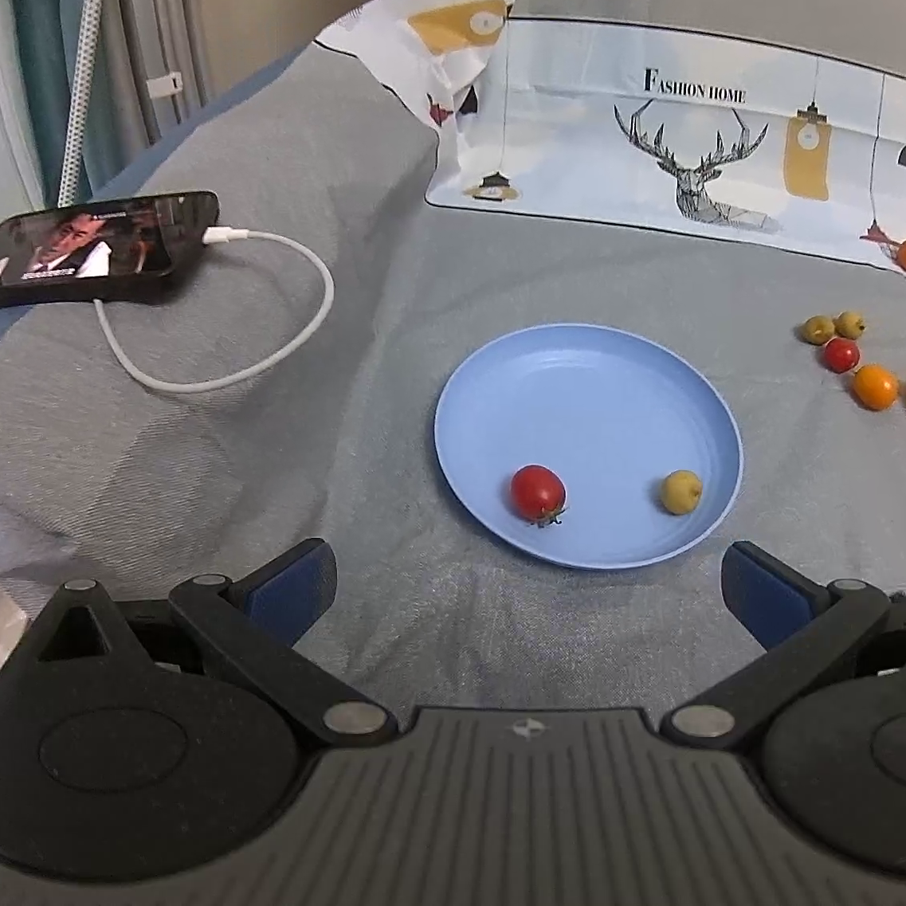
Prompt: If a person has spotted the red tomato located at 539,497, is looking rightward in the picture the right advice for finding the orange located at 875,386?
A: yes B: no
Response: A

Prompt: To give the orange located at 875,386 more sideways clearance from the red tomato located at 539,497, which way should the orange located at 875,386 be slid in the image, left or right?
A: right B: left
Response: A

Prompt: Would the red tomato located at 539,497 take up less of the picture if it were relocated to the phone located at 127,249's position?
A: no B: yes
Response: A

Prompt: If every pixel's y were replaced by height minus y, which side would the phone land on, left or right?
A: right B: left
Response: B

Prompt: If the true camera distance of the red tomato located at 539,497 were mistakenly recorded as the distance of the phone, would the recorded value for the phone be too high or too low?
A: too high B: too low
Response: A

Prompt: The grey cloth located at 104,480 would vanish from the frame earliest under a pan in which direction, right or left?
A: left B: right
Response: B

